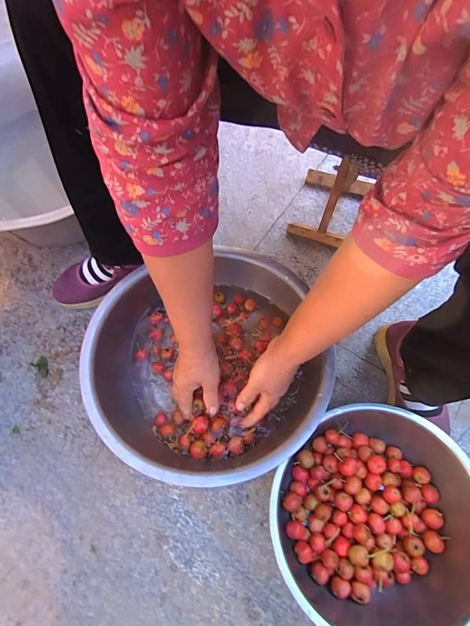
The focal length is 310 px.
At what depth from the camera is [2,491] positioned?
50.9 centimetres

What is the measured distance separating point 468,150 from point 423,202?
0.164 feet

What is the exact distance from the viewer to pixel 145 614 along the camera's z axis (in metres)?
0.431

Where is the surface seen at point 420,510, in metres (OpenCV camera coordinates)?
(0.298, 0.319, 0.459)

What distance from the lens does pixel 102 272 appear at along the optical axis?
0.603 meters

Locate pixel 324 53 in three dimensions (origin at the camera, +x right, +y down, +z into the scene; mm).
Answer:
(55, -156, 202)

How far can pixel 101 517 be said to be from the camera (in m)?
0.488

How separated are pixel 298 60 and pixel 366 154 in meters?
0.310

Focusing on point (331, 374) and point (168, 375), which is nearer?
point (331, 374)

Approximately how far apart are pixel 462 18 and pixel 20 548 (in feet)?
2.446

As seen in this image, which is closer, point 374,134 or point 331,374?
point 374,134

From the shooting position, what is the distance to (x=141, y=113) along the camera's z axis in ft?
0.836

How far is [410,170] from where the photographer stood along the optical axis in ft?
0.823

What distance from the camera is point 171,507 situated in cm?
49.0

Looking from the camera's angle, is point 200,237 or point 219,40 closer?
point 219,40

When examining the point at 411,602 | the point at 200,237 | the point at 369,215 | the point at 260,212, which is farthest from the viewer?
the point at 260,212

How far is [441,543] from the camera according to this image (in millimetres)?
424

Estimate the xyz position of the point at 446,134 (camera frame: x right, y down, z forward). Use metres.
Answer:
(0.137, -0.114, 0.207)

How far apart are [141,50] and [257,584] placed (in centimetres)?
64.2

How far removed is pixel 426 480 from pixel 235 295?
1.493 ft

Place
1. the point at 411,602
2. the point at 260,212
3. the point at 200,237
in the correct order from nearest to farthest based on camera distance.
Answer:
1. the point at 200,237
2. the point at 411,602
3. the point at 260,212

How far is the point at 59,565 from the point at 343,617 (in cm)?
43.7

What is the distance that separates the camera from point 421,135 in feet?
0.805
